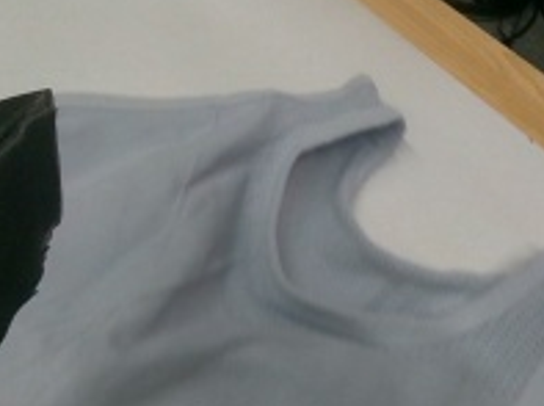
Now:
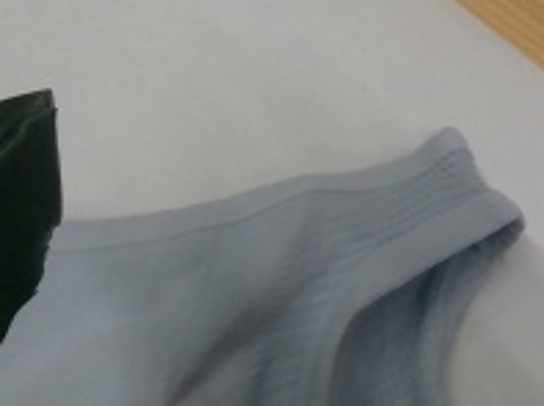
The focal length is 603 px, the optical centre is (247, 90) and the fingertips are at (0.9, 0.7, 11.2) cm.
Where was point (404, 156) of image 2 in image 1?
[332, 90]
